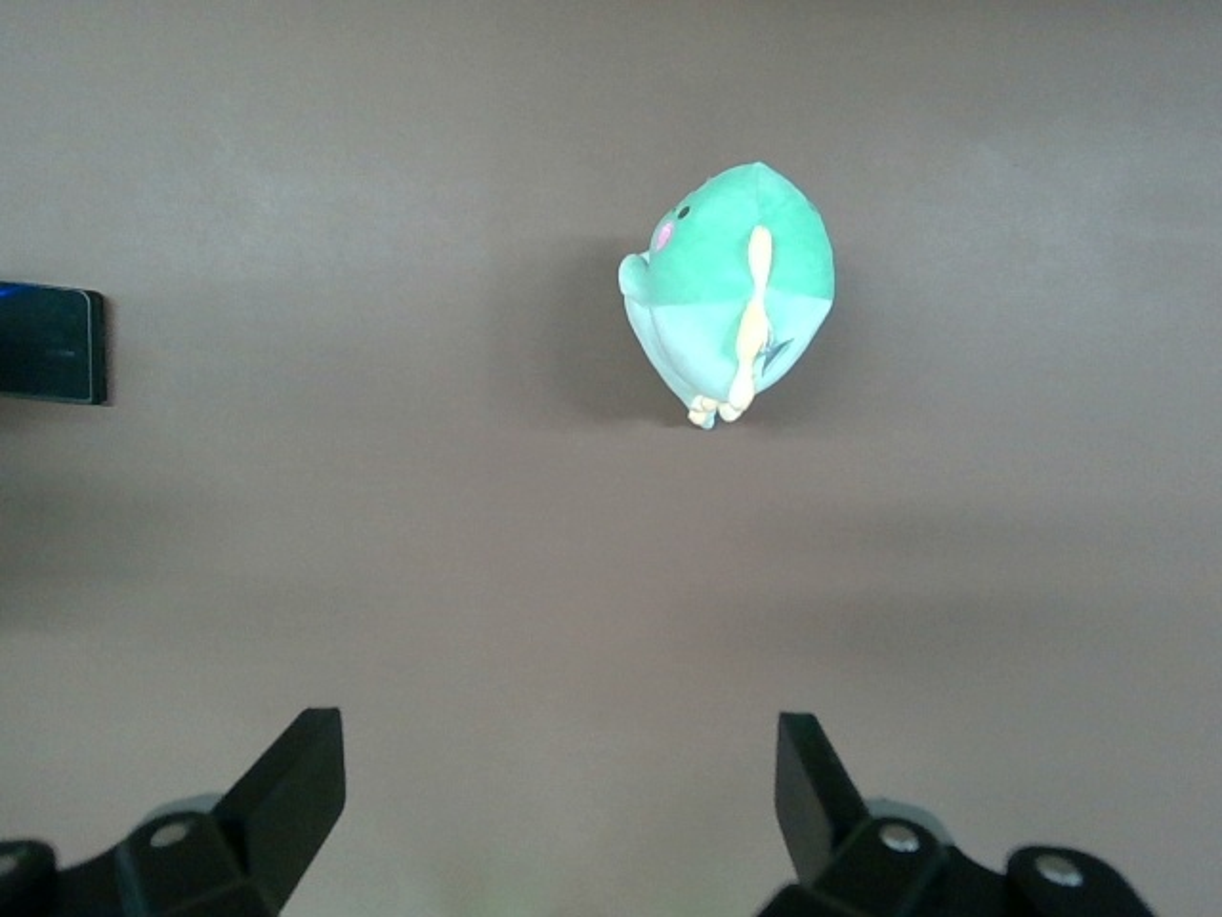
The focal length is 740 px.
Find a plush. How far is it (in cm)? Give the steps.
Position in the image: (732, 287)
Endpoints: (663, 216), (796, 361)
Span in the image = √((796 − 663)² + (361 − 216)²) = 197 px
Physical span ≈ 10.9 cm
Distance = focal length × physical span ÷ span in the image = 740 × 10.9 ÷ 197 = 40.9 cm
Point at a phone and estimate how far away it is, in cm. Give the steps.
Position in the image: (52, 325)
Endpoints: (53, 287), (53, 400)
Span in the image = 400 − 287 = 113 px
Physical span ≈ 8.3 cm
Distance = focal length × physical span ÷ span in the image = 740 × 8.3 ÷ 113 = 54.4 cm
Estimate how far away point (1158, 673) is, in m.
0.610
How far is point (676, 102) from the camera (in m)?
0.531
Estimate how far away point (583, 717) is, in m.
0.614
